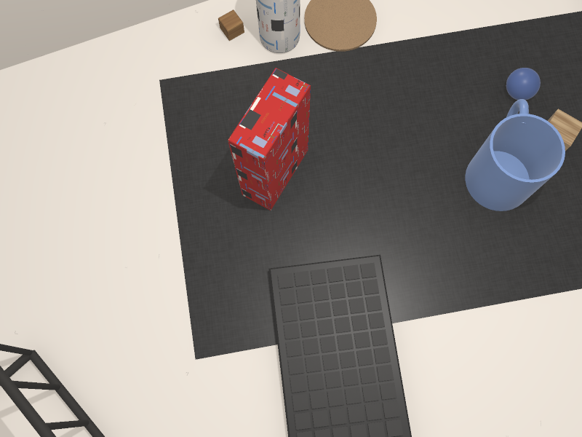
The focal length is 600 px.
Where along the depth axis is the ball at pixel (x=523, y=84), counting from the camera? About 72.9 centimeters
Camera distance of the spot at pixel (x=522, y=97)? About 74.1 centimeters
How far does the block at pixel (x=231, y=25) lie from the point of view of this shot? About 77.3 centimeters
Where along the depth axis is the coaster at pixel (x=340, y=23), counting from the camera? About 79.4 centimeters
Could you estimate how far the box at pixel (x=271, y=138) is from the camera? About 57.5 centimeters
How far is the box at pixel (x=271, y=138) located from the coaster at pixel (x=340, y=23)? About 29.6 centimeters
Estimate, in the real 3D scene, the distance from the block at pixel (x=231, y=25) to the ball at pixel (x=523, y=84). About 37.2 centimeters
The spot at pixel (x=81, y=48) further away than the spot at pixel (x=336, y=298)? Yes
